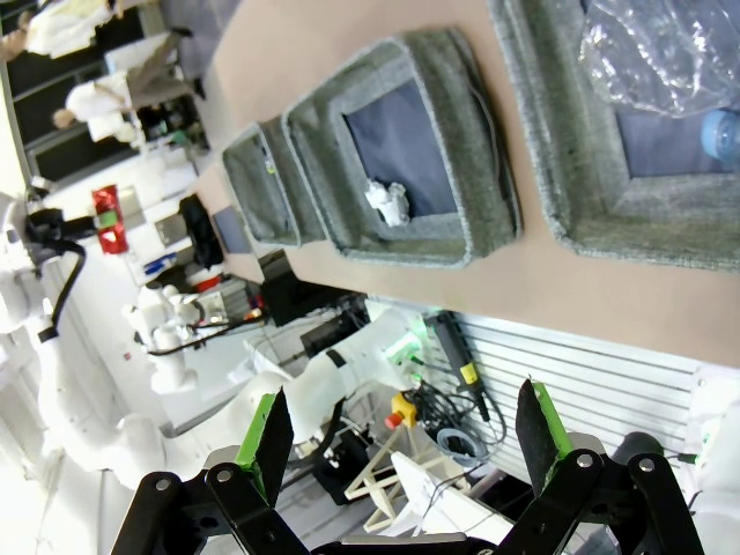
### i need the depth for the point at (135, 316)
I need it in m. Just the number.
1.54

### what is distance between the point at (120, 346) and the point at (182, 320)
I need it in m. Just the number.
4.22

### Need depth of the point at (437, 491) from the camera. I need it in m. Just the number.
0.97

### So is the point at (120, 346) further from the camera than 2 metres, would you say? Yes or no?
Yes

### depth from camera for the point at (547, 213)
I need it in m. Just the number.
0.27

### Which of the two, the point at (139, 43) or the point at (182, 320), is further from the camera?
point at (139, 43)

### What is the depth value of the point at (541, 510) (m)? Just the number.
0.08

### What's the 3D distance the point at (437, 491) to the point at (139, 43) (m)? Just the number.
4.71

